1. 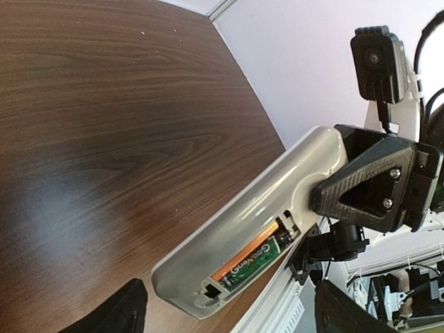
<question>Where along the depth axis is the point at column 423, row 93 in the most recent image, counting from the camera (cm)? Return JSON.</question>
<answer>{"answer_cm": 12.3}</answer>
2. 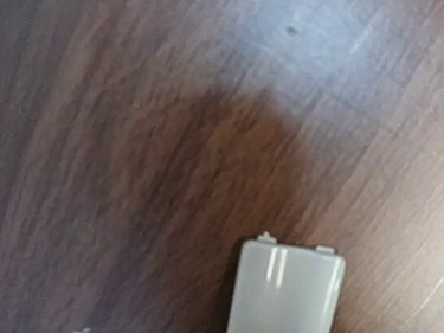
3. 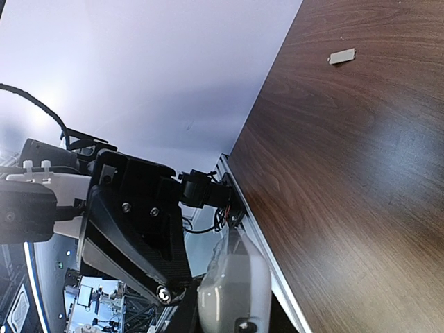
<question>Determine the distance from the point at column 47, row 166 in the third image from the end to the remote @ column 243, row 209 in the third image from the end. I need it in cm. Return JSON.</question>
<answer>{"answer_cm": 22.7}</answer>
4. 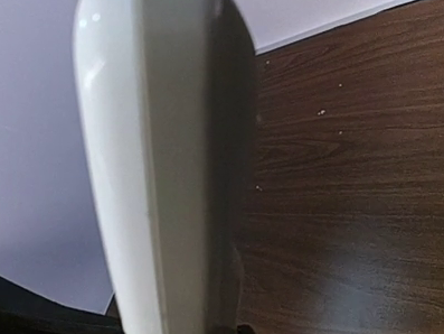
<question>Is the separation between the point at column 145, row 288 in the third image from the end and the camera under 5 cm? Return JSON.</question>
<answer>{"answer": false}</answer>
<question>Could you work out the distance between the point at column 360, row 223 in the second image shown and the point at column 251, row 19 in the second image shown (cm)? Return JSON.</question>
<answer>{"answer_cm": 5.2}</answer>
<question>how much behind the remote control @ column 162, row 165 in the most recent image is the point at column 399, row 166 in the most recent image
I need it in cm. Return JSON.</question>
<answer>{"answer_cm": 35.2}</answer>
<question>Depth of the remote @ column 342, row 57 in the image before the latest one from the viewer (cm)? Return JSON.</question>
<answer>{"answer_cm": 35.8}</answer>
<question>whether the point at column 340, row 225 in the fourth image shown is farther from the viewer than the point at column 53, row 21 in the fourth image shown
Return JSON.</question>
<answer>{"answer": false}</answer>
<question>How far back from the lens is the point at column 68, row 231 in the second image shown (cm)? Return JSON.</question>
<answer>{"answer_cm": 9.4}</answer>
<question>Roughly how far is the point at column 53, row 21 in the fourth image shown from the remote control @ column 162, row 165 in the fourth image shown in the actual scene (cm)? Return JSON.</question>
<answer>{"answer_cm": 78.4}</answer>
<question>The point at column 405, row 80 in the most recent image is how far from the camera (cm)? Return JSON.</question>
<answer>{"answer_cm": 43.6}</answer>
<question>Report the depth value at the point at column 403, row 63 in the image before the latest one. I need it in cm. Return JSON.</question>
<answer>{"answer_cm": 23.7}</answer>
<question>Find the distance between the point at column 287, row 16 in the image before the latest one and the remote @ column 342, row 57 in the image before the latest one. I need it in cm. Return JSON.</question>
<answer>{"answer_cm": 40.0}</answer>
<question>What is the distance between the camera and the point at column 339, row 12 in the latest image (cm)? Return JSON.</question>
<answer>{"answer_cm": 58.8}</answer>
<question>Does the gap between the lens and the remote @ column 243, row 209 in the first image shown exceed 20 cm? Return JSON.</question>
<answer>{"answer": false}</answer>
